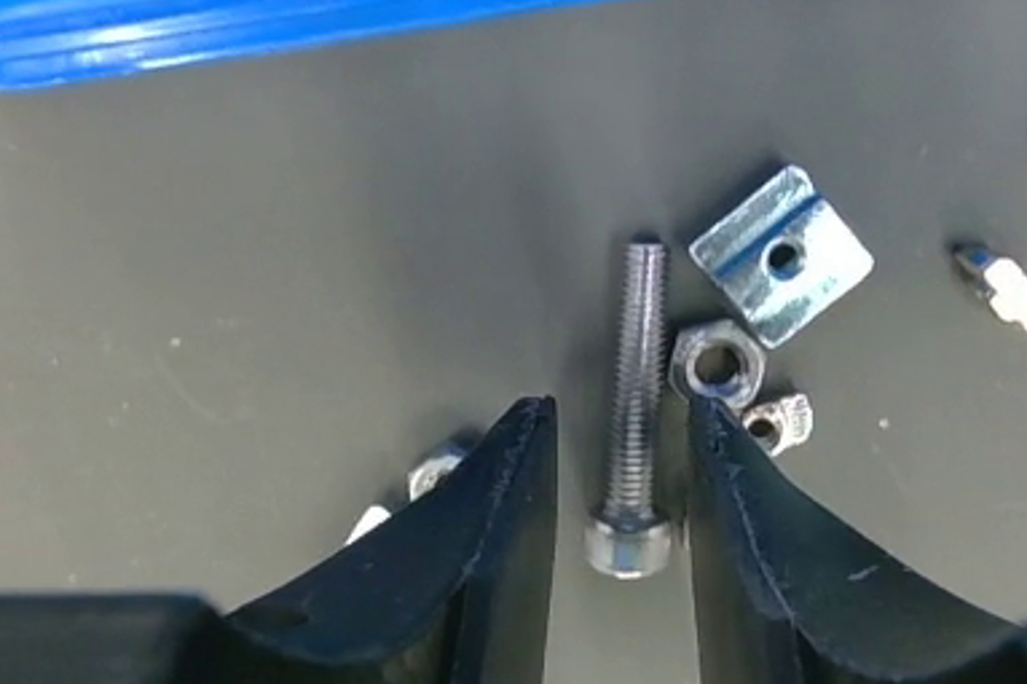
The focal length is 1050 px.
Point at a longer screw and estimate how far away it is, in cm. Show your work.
Location: (631, 535)
Edges: (628, 245), (628, 578)
Size in the image = 578 - 245 = 333 px
Actual size ≈ 5.0 cm
Depth = focal length · actual size / size in the image = 1050 · 5.0 / 333 = 15.8 cm
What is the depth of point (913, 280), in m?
0.15
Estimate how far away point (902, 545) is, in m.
0.16
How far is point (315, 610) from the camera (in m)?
0.07
